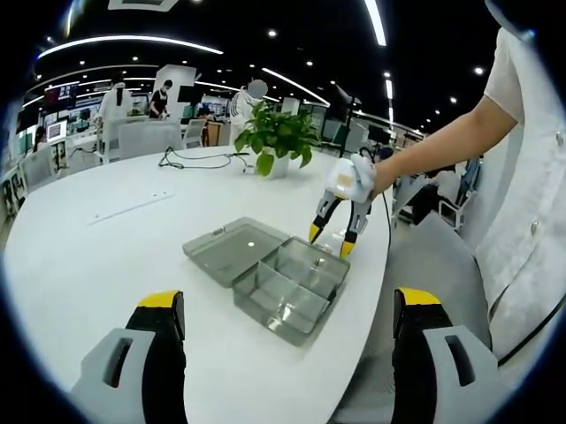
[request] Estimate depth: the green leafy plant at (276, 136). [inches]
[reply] Looks like 26.3 in.
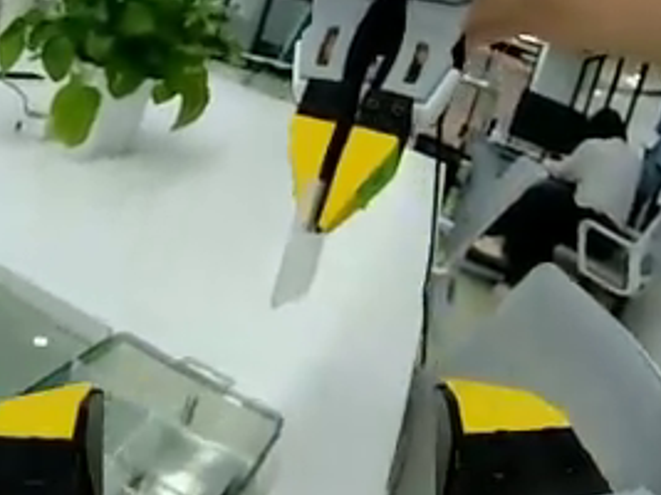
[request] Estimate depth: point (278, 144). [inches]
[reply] Looks like 45.7 in.
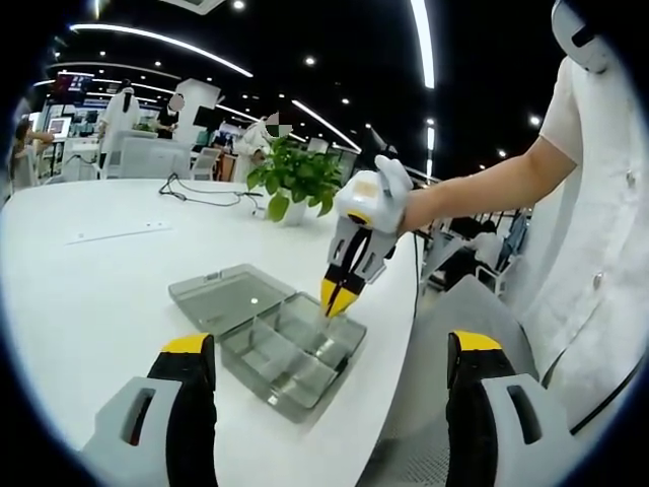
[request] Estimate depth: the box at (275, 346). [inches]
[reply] Looks like 8.9 in.
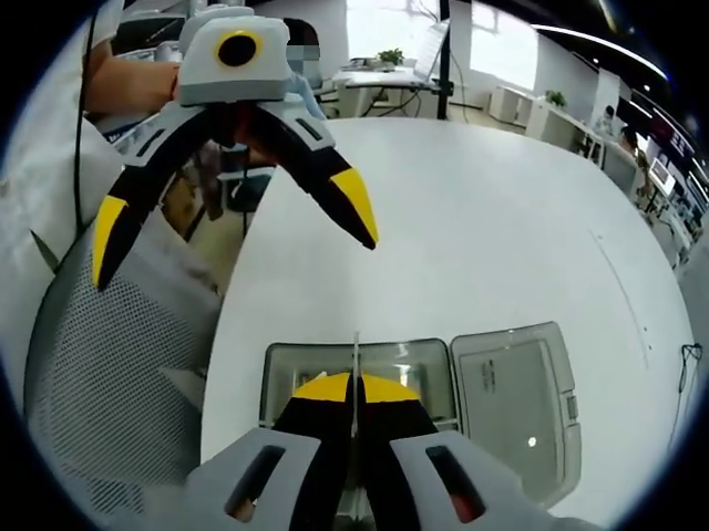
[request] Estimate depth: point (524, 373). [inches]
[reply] Looks like 5.2 in.
